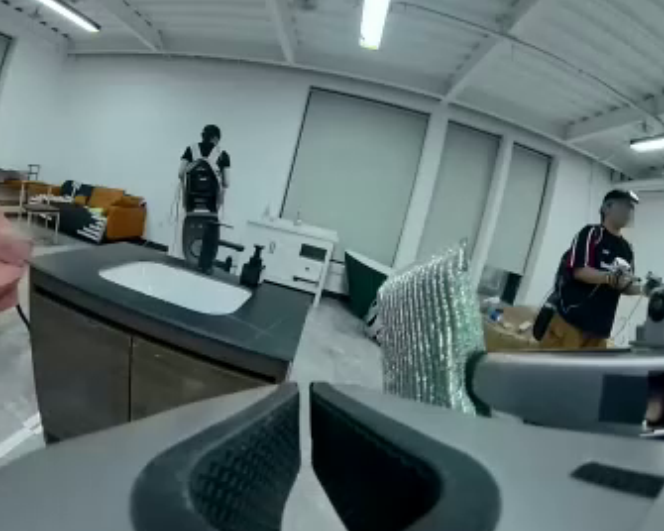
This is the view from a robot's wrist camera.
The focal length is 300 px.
(1) Is the spot at (125,76) nearer to the camera than the spot at (423,24), or the other way round?
Solution: spot at (423,24)
(2) Give an estimate of the distance between the spot at (125,76) and the spot at (423,24). Report lengths in meters. Digits only.
Solution: 3.88
(3) The spot at (435,40) — depth? Report lengths in meters. Digits only.
Solution: 2.32
(4) I'd like the distance from the camera to the spot at (476,177). Report lengths in meters. Digits only.
Solution: 3.57
(5) Determine whether the spot at (127,161) is positioned at a distance of less than 2 m from the camera. Answer yes or no.
Solution: no
(6) The spot at (577,211) farther than the spot at (439,46) by? Report lengths in meters. Digits only.
Solution: 1.03
